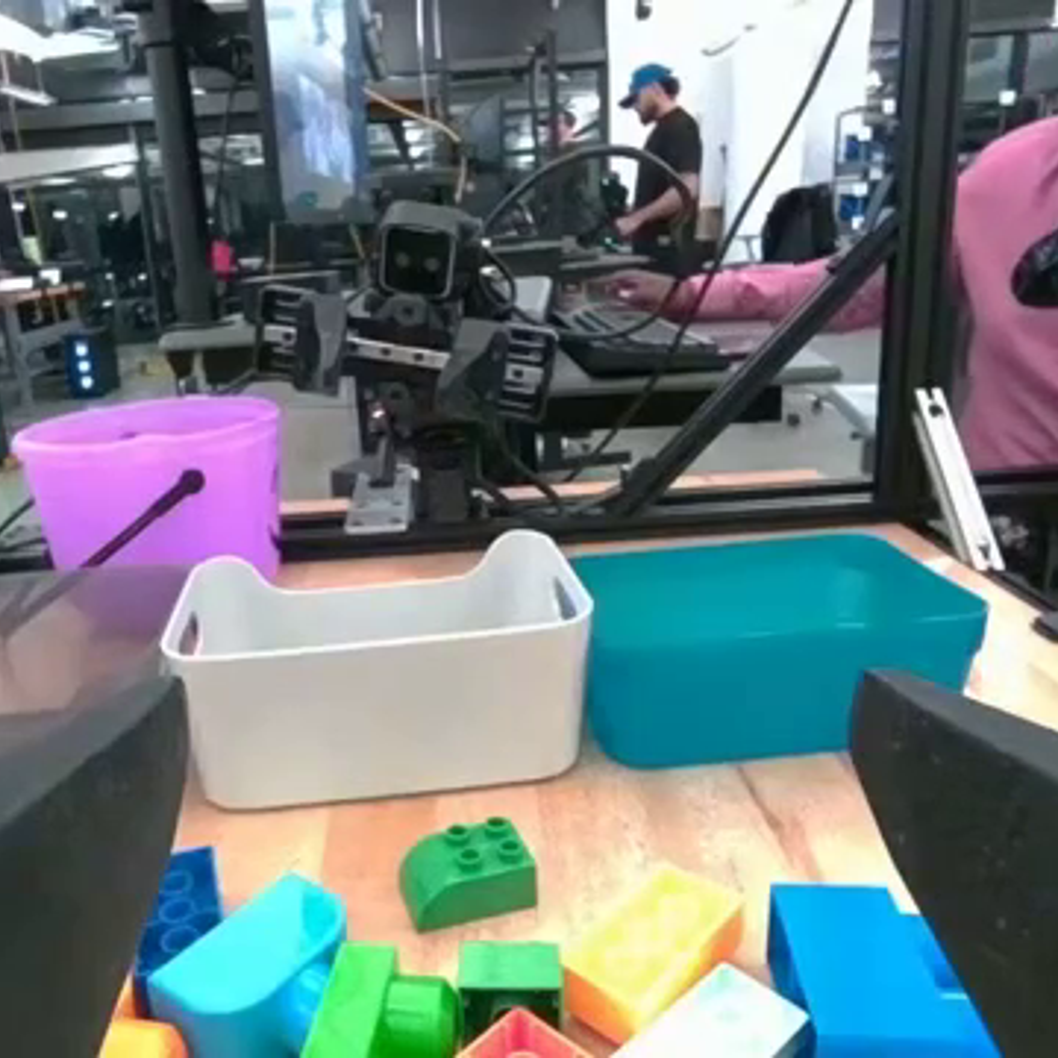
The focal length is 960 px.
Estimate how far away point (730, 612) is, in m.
0.569
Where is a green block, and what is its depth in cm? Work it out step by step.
Location: (465, 877)
Opposite edges: (400, 888), (529, 858)
Span in the image = √((529 − 400)² + (888 − 858)²) = 132 px
Physical span ≈ 5.1 cm
Distance = focal length × physical span ÷ span in the image = 960 × 5.1 ÷ 132 = 37.1 cm
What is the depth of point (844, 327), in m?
0.758
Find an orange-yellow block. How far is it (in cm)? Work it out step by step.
Location: (662, 938)
Opposite edges: (613, 905), (683, 989)
Span in the image = √((683 − 613)² + (989 − 905)²) = 109 px
Physical span ≈ 3.6 cm
Distance = focal length × physical span ÷ span in the image = 960 × 3.6 ÷ 109 = 31.7 cm
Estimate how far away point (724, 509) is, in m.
0.760
